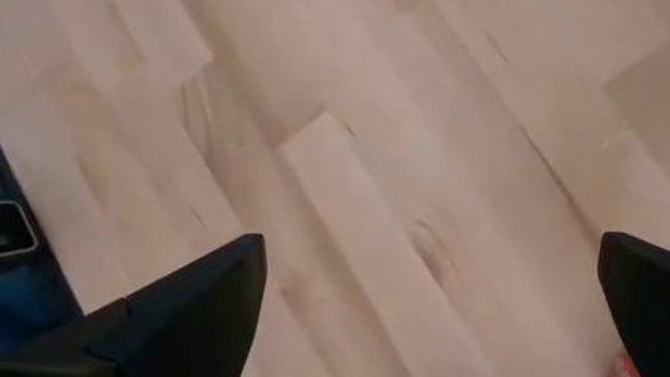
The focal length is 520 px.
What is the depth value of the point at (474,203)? 29.5 cm
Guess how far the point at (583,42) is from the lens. 27.0 cm
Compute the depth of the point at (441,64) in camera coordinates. 30.0 cm
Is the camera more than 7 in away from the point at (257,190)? yes
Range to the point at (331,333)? 33.0 cm
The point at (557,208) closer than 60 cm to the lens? yes
